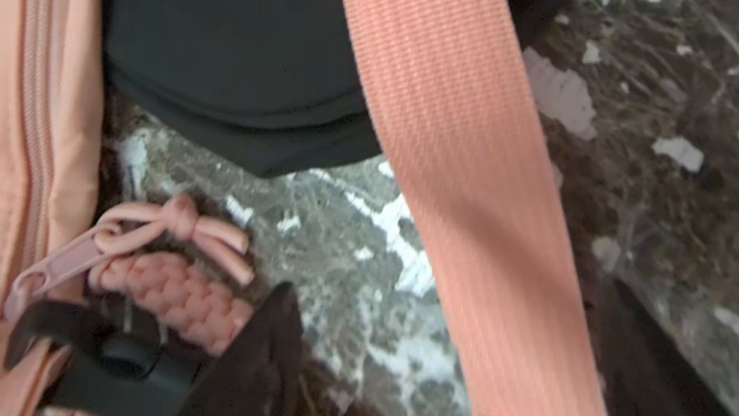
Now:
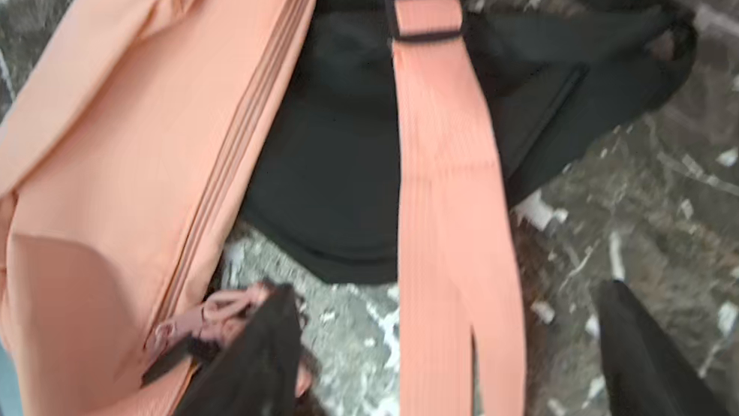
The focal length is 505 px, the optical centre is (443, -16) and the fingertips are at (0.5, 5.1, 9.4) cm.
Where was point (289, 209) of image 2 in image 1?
[178, 65]
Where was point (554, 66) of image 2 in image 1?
out of view
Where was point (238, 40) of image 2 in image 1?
out of view
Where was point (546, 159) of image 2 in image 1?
out of view
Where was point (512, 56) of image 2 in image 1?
out of view
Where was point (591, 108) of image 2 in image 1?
out of view
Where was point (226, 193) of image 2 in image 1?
[61, 48]
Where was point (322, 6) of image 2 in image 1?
out of view
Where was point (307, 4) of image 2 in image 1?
out of view
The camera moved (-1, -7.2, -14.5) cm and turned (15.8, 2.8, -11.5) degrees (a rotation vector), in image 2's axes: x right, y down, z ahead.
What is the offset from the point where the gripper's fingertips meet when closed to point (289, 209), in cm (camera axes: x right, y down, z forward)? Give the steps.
Match in image 1: (178, 65)
Lens distortion: small
Corrected for the turn = (178, 65) rotated by (-15.8, -2.8, 11.5) degrees = (98, 157)
Parallax in x = 98 - 289 = -191 px
Pixels from centre = 98 - 443 = -345 px
Depth = (focal length * move right - pixels from centre * move ahead) / parallax = (505 * (-1) - (-345) * (-14.5)) / (-191) = (-505 - 5002.5) / (-191) = -5507.5 / (-191) = 28.8 cm
Right of the camera ~ -8.8 cm
Down from the camera ~ 12.0 cm
From the fingertips = (right, down, depth) - fingertips = (-8.8, 12.0, 28.8) - (0.5, 5.1, 9.4) = (-9.3, 6.9, 19.4) cm
Between the fingers? no
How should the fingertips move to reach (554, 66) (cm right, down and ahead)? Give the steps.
Match in image 1: out of view, so can't triangulate
Estimated depth ~ 27.7 cm
Right of the camera ~ 6.1 cm
Down from the camera ~ 4.2 cm
From the fingertips = (right, down, depth) - fingertips = (6.1, 4.2, 27.7) - (0.5, 5.1, 9.4) = (5.6, -0.9, 18.3) cm
Between the fingers? no
